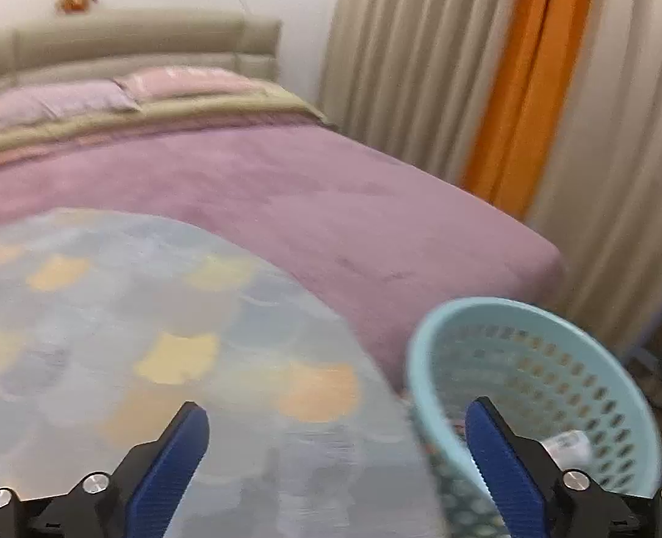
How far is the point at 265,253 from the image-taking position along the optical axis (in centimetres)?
70.4

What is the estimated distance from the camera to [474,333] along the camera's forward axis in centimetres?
37.6

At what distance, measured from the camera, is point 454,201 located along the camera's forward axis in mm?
1232

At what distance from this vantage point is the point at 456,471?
0.200 metres

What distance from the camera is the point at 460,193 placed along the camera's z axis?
1340 millimetres

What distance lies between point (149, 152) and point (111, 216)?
0.977m

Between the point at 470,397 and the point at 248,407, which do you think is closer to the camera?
the point at 248,407

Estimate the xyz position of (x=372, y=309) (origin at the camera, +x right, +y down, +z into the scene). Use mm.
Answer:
(68, 67, 615)

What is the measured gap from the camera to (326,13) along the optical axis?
91.24 inches

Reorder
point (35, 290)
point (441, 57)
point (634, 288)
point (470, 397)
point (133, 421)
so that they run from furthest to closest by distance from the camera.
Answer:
point (441, 57) > point (634, 288) > point (470, 397) > point (35, 290) > point (133, 421)

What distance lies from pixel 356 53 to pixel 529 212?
1530mm

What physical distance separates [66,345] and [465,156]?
1.969m

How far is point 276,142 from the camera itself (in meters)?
1.462

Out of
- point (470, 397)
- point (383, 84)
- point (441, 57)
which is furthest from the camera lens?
point (383, 84)

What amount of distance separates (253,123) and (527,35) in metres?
1.409

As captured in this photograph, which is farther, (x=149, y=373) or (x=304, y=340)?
(x=304, y=340)

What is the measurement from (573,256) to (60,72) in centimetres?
267.9

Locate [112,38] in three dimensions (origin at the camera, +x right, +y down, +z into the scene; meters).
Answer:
(-1.137, -1.242, 1.449)

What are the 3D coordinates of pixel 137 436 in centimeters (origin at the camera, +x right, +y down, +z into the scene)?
(-10.6, 8.8, 16.9)

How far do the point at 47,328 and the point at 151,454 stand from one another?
206 mm

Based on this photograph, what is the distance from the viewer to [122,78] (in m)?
1.494

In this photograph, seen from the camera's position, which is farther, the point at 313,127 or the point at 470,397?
the point at 313,127

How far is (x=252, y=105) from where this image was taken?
5.434 feet
